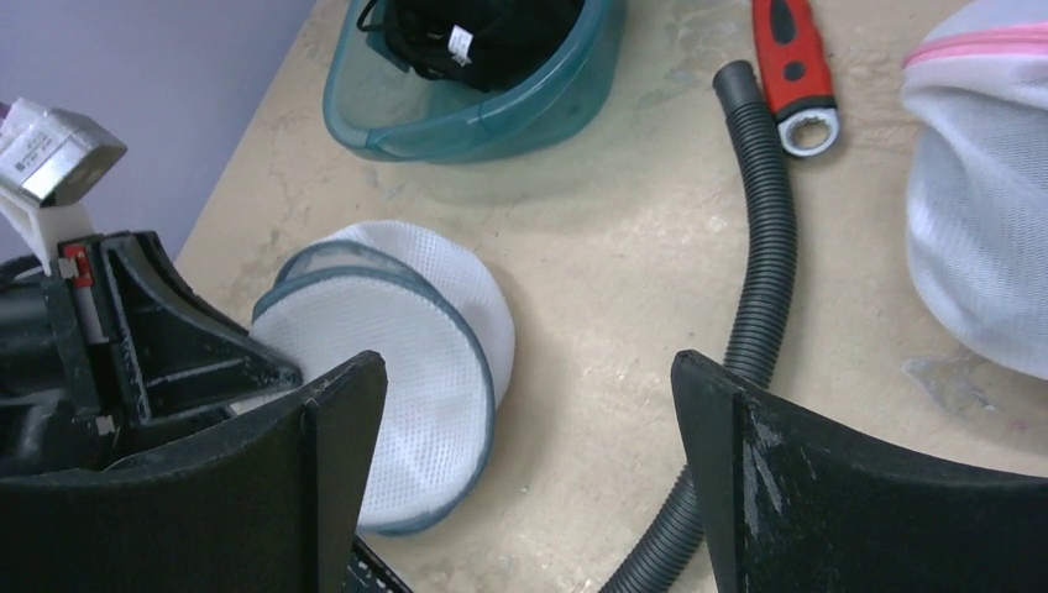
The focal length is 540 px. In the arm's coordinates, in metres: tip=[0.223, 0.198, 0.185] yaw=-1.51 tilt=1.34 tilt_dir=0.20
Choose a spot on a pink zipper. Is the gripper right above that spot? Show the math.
Pink zipper: at (1023, 37)
Spot straight below the gripper: (699, 443)
Offset right in the picture ≈ 0.145 m
Offset up in the picture ≈ 0.099 m
Picture right, in the arm's axes = (cos(yaw), sin(yaw)) = (cos(-1.51), sin(-1.51)) = (0.061, -0.998)
Picture up, in the arm's axes = (-sin(yaw), cos(yaw)) = (0.998, 0.061)
Move = offset right · picture right + offset up · picture up = 0.145 · (0.061, -0.998) + 0.099 · (0.998, 0.061) = (0.108, -0.139) m
Goal = tip + move = (0.223, 0.198) + (0.108, -0.139) = (0.331, 0.059) m
Distance to move = √(0.108² + (-0.139)²) = 0.176 m
Lined up (within 0.02 m)? 0.176 ≥ 0.02, so no
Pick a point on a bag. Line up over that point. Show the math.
Bag: at (976, 67)
Spot straight below the gripper: (699, 443)
Offset right in the picture ≈ 0.135 m
Offset up in the picture ≈ 0.100 m
Picture right, in the arm's axes = (cos(yaw), sin(yaw)) = (cos(-1.51), sin(-1.51)) = (0.061, -0.998)
Picture up, in the arm's axes = (-sin(yaw), cos(yaw)) = (0.998, 0.061)
Move = offset right · picture right + offset up · picture up = 0.135 · (0.061, -0.998) + 0.100 · (0.998, 0.061) = (0.108, -0.129) m
Goal = tip + move = (0.223, 0.198) + (0.108, -0.129) = (0.331, 0.069) m
Distance to move = √(0.108² + (-0.129)²) = 0.168 m
Lined up before moving (within 0.02 m)? 0.168 ≥ 0.02, so no
